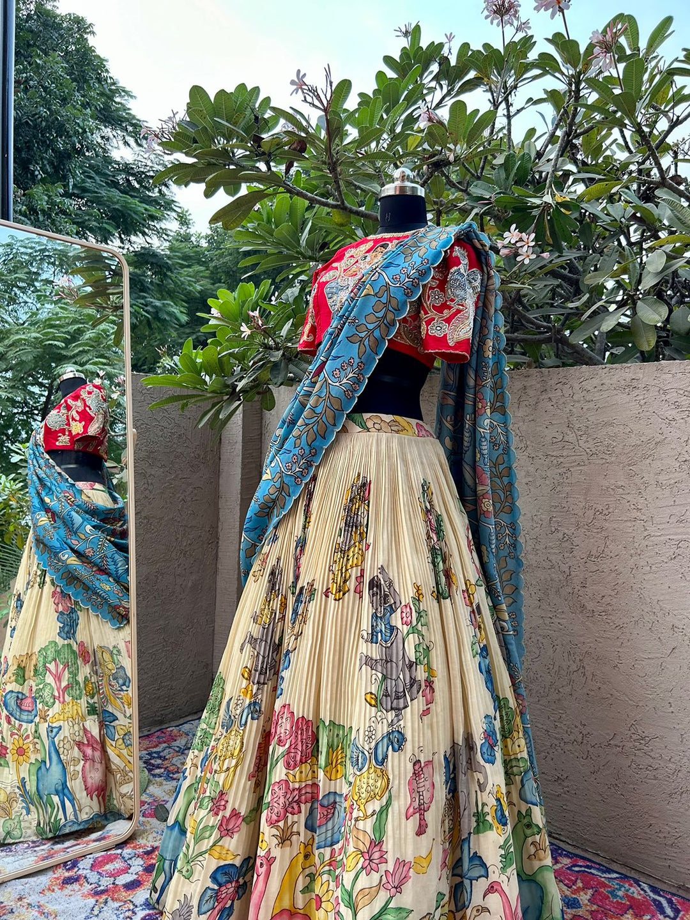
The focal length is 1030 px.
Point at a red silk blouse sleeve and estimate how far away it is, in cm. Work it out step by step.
Pixel: (451, 305)
Opposite edges: (441, 358), (462, 241)
Size in the image = √((462 − 441)² + (358 − 241)²) = 119 px
Physical size ≈ 25.9 cm
Distance from the camera = focal length × physical size / size in the image = 1030 × 25.9 / 119 = 224.2 cm
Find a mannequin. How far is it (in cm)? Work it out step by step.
Pixel: (393, 364)
Opposite edges: (393, 414), (404, 169)
Size in the image = √((404 − 393)² + (414 − 169)²) = 245 px
Physical size ≈ 56.3 cm
Distance from the camera = focal length × physical size / size in the image = 1030 × 56.3 / 245 = 236.7 cm
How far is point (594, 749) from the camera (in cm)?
270.1
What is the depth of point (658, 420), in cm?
256.3
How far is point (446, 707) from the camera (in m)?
2.127
